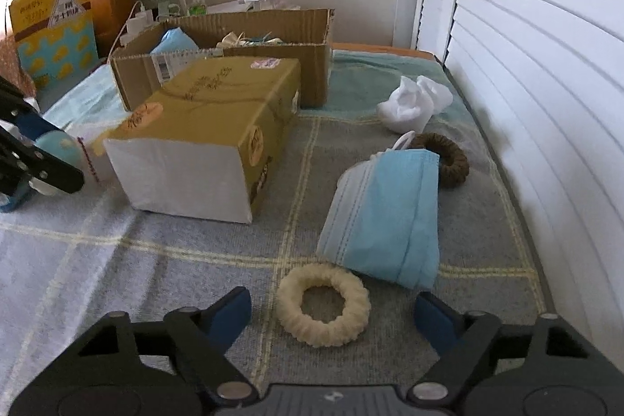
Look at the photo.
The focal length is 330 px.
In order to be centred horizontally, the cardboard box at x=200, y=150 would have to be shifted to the right.
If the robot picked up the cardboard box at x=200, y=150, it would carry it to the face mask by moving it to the right in the frame.
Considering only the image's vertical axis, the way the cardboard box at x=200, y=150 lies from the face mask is up.
